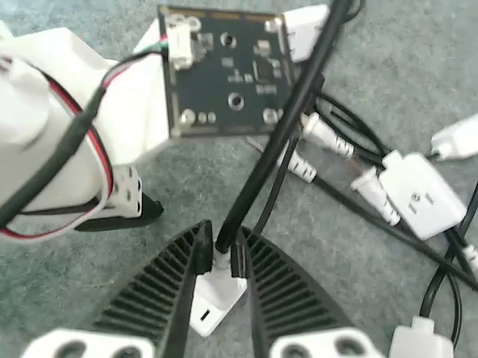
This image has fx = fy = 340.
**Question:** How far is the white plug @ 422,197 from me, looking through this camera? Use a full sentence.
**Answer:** The white plug @ 422,197 lies at roughly 20.8cm from the camera.

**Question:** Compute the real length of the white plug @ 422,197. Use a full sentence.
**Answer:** The maximum extent of the white plug @ 422,197 is roughly 5.5cm.

